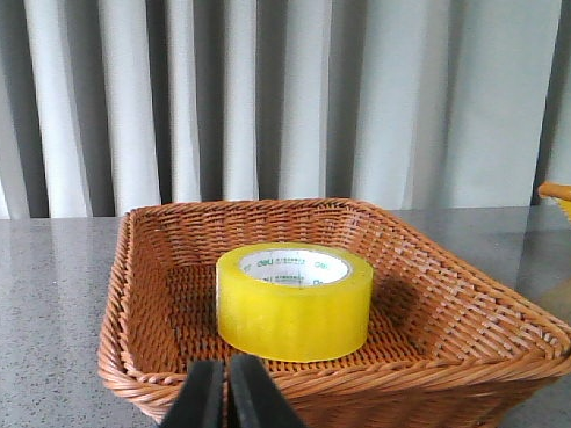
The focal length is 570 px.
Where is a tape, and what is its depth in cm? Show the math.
Position in the image: (293, 300)
Edge pixels: (217, 302), (369, 302)
Span in pixels = 369 − 217 = 152 px
True span ≈ 10.3 cm
Depth = focal length × true span / span in pixels = 570 × 10.3 / 152 = 38.6 cm
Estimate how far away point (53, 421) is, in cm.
33.2
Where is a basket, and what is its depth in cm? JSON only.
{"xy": [457, 348], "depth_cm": 36.2}
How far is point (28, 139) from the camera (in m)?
0.752
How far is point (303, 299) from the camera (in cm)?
35.7
